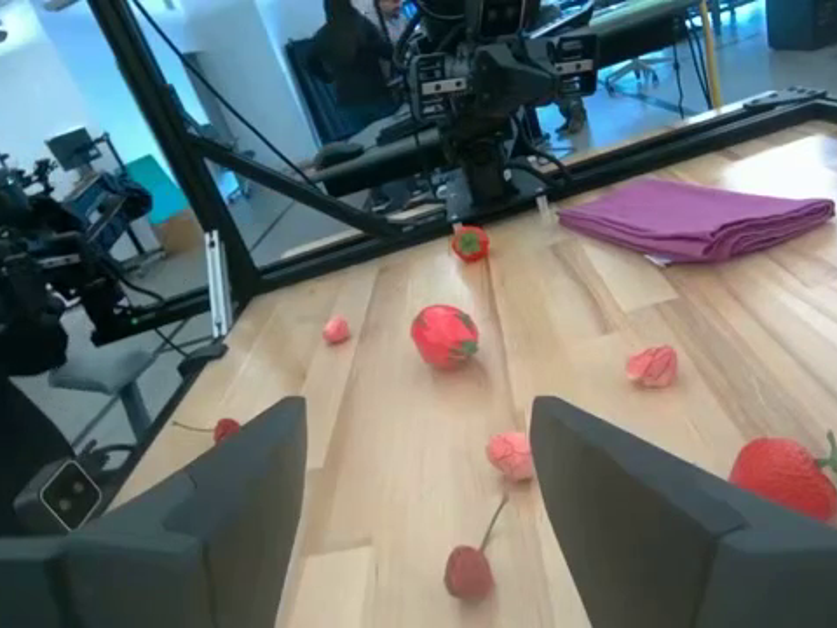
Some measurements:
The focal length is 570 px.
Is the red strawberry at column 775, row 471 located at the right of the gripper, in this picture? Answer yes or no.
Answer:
Yes
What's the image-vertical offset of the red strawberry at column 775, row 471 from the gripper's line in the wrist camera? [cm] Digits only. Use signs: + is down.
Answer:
+8.8
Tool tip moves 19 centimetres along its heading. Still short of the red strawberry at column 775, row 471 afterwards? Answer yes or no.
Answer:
No
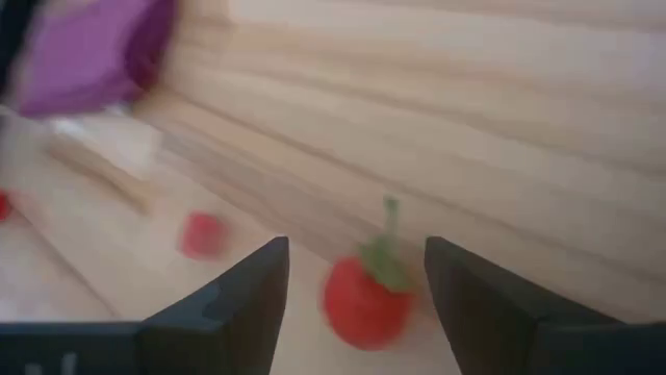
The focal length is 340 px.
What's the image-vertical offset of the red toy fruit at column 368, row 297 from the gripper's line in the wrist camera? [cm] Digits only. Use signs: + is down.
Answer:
+3.3
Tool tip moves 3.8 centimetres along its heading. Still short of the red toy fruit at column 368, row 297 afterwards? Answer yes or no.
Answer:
No
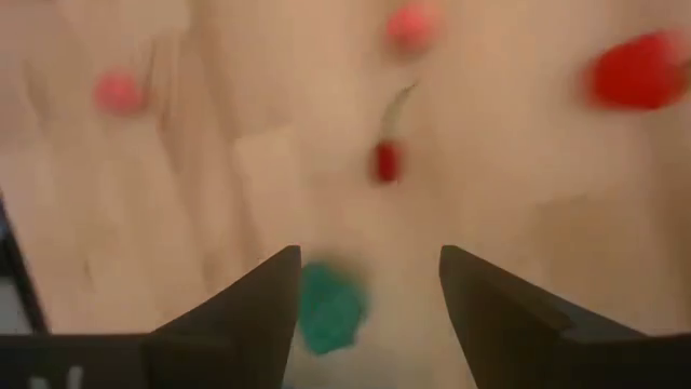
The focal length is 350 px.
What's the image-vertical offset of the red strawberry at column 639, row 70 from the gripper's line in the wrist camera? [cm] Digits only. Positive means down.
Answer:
-5.3
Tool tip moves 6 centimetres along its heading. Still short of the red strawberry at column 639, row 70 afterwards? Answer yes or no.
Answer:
Yes
